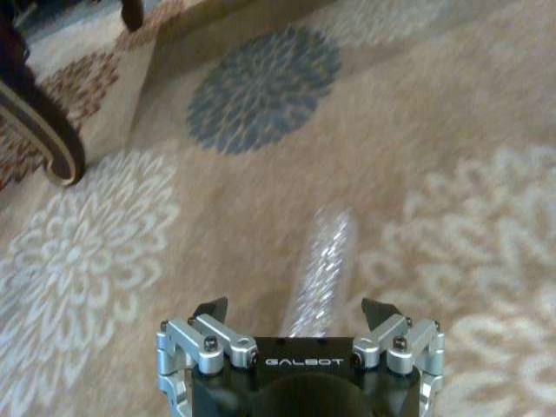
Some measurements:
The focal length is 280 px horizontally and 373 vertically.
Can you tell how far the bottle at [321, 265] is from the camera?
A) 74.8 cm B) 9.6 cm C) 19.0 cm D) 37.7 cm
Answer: D
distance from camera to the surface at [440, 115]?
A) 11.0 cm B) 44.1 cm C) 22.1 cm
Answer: B
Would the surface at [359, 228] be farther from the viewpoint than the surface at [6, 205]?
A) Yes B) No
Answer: B
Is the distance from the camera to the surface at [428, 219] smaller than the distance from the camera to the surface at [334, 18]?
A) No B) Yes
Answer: B
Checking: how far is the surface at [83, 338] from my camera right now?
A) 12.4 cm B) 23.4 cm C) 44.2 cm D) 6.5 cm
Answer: C
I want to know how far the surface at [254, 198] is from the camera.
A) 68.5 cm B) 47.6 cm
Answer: B
